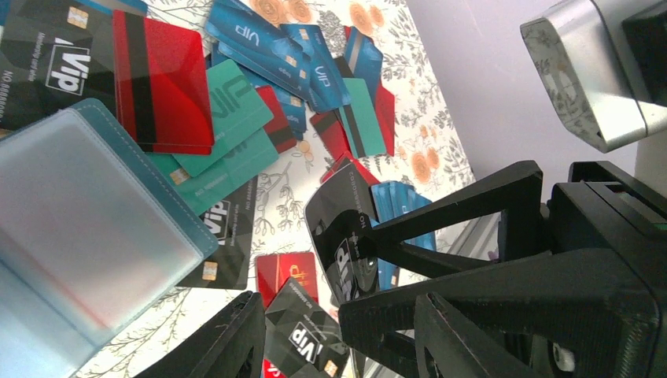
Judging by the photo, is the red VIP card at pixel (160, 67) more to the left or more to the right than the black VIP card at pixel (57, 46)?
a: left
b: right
b

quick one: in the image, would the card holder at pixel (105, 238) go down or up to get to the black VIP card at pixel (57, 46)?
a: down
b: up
b

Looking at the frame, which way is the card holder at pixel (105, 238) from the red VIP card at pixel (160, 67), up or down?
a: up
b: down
b

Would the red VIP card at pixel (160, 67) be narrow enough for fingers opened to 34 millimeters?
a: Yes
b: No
b

